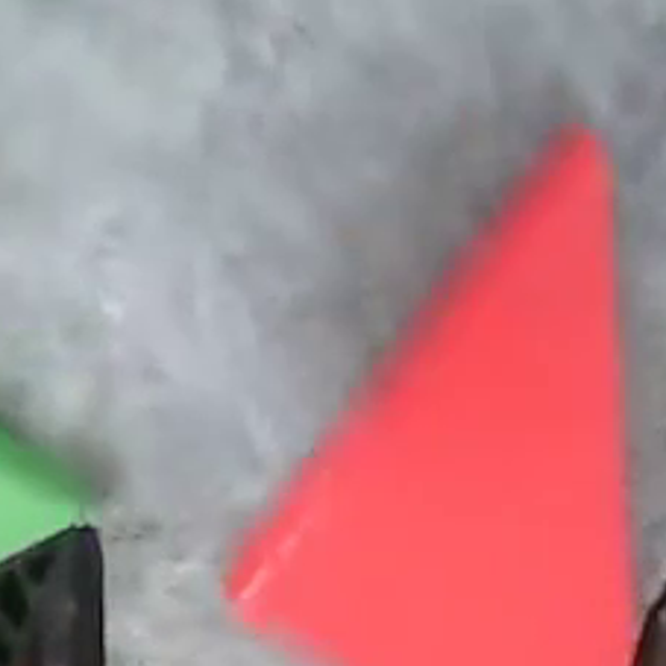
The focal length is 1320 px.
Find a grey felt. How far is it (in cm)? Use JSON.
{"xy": [92, 24], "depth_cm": 14.1}
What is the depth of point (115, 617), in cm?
16.8
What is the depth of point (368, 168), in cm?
14.7
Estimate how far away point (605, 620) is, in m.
0.162
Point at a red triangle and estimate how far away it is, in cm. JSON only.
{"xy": [444, 555], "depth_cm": 15.7}
